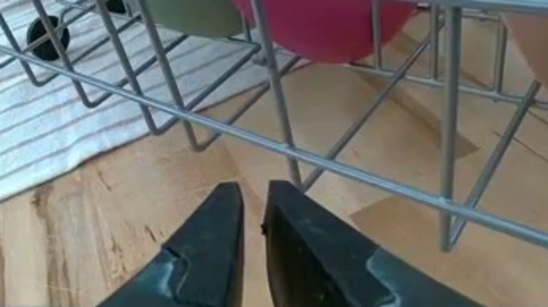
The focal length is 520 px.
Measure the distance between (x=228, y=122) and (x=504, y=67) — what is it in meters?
0.187

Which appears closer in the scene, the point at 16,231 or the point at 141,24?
the point at 16,231

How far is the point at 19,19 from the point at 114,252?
0.390 metres

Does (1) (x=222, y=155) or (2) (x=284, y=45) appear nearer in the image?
(2) (x=284, y=45)

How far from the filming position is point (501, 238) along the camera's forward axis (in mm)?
264

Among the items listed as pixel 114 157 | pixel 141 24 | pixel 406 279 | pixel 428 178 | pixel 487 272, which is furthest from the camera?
pixel 141 24

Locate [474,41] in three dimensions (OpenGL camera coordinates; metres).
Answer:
(0.142, 0.081, -0.383)

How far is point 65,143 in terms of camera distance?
375 mm

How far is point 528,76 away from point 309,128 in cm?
14.4

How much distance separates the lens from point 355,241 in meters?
0.079

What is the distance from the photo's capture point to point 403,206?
0.287 metres

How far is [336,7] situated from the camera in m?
0.276

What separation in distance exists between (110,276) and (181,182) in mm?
74

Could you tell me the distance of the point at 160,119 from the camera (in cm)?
37.7

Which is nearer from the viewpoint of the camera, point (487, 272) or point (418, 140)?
point (487, 272)

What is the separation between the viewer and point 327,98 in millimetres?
365

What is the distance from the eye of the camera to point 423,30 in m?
0.402

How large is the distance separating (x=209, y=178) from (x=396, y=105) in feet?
0.430

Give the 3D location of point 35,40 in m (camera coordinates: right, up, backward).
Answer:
(-0.230, 0.109, -0.465)

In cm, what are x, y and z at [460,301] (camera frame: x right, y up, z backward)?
(2.1, -1.7, -6.4)

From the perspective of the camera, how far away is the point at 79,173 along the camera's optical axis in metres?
0.349

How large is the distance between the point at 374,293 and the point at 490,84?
0.314m

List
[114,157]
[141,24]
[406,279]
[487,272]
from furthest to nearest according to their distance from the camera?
[141,24] > [114,157] > [487,272] > [406,279]
